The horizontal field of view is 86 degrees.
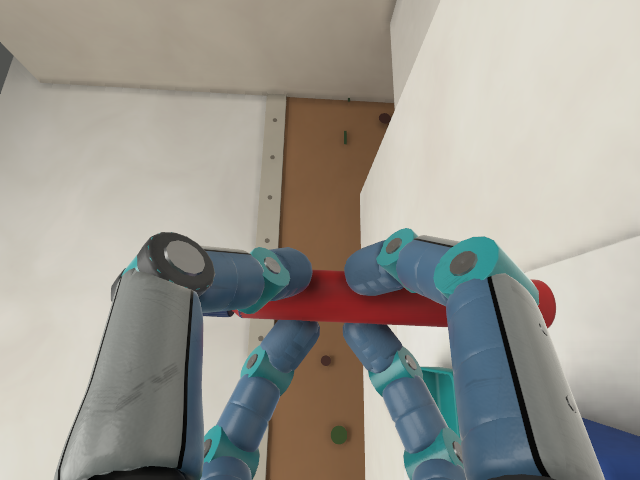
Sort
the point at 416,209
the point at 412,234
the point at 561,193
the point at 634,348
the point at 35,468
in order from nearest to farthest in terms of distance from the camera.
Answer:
the point at 412,234
the point at 634,348
the point at 561,193
the point at 416,209
the point at 35,468

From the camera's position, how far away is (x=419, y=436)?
0.334ft

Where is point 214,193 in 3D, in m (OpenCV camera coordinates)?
(-0.441, -0.194, 1.438)

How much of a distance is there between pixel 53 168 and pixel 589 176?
177.6 cm

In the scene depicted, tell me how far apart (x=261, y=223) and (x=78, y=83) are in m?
1.06

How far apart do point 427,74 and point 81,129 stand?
1566mm

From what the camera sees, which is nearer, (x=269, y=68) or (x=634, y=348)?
(x=634, y=348)

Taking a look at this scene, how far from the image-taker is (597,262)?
0.627ft

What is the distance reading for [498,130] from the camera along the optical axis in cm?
30.4

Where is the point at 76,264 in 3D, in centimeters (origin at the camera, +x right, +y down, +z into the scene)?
(-93.2, 9.4, 131.8)

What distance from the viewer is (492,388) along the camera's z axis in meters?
0.05

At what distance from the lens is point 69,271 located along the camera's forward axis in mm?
1308

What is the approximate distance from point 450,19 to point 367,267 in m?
0.44

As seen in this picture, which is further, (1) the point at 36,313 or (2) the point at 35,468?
(1) the point at 36,313

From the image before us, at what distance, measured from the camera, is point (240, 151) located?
1.50 meters

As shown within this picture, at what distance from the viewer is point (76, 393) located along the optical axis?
1190mm

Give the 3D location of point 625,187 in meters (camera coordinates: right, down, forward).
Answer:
(0.162, -0.028, 0.183)

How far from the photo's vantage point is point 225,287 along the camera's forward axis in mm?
77

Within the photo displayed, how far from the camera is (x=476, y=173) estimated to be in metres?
0.34

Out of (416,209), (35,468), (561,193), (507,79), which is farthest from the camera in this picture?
(35,468)

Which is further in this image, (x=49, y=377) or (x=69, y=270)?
(x=69, y=270)

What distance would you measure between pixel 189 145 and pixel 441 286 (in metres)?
1.60

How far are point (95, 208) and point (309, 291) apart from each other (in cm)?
156.7
